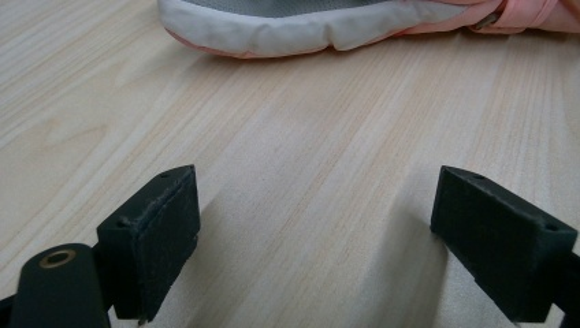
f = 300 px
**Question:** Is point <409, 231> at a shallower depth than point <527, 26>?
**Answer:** yes

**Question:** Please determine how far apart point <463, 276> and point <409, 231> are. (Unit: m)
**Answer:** 0.021 metres

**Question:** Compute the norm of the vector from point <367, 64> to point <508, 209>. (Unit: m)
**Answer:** 0.094 metres

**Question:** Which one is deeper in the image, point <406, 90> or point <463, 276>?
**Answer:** point <406, 90>

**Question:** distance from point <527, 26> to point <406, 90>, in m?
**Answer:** 0.070 metres

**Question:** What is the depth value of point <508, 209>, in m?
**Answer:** 0.064 metres

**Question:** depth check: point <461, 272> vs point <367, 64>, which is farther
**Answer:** point <367, 64>

